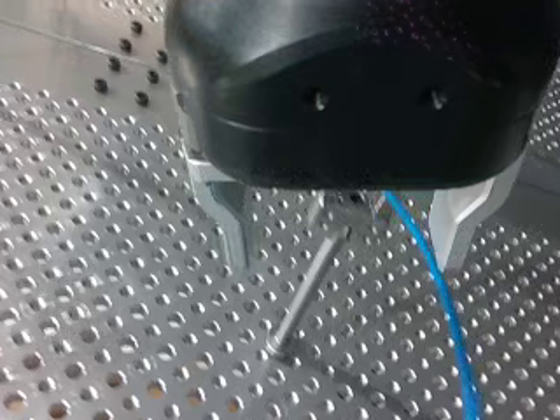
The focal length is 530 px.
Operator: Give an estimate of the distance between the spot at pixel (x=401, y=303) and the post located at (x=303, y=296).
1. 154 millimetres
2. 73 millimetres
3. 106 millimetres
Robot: 3.
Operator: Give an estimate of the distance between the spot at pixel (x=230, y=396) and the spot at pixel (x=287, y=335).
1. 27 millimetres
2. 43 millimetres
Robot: 2.
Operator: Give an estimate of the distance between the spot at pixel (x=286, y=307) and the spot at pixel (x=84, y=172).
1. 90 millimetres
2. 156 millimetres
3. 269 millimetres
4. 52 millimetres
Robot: 2.
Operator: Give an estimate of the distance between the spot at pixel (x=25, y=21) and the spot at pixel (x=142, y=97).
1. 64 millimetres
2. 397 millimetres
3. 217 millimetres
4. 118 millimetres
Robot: 4.
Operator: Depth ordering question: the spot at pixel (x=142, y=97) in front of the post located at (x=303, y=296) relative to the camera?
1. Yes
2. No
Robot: 2.
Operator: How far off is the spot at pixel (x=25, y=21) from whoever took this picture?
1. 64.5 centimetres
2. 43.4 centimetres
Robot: 2.
